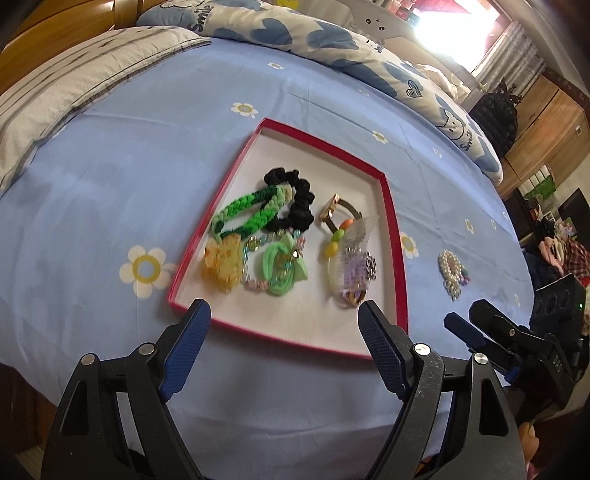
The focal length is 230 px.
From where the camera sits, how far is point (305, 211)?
0.772 ft

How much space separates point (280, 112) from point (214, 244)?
12.24 inches

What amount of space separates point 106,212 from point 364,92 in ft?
2.658

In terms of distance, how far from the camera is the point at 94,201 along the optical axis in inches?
6.68

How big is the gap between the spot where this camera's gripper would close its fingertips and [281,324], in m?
0.063

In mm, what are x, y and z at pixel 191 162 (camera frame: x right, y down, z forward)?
(-109, -95, 240)

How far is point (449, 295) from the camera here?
0.289 meters

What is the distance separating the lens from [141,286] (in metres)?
0.154

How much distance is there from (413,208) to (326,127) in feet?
0.732

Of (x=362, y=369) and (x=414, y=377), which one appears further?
(x=362, y=369)

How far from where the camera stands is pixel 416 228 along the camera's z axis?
33.7cm

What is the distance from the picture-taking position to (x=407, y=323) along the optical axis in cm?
19.7

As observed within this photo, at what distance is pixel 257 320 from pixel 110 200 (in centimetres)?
18.7

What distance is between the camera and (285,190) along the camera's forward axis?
0.224 m

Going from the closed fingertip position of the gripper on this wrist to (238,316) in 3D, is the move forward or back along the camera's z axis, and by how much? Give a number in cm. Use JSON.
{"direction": "forward", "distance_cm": 4.4}

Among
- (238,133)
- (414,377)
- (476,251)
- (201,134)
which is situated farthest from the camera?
(476,251)

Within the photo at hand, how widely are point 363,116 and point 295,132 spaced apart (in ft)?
1.005

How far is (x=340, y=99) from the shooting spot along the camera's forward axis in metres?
0.505

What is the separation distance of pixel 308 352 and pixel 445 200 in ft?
1.630

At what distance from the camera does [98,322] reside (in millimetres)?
126

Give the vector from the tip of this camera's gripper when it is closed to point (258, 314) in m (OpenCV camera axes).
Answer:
(-0.022, 0.024, 0.052)

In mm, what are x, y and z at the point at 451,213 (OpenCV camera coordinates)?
(394, -71, 431)

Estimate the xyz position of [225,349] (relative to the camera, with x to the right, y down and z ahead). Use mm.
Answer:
(-46, 81, 157)

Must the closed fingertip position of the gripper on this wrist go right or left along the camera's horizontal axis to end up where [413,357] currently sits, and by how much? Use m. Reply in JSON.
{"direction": "right", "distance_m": 0.049}

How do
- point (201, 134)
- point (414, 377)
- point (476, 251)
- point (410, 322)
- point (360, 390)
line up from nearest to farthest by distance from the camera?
point (414, 377) → point (360, 390) → point (410, 322) → point (201, 134) → point (476, 251)

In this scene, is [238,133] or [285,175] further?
[238,133]

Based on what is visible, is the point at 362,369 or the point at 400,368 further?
the point at 362,369
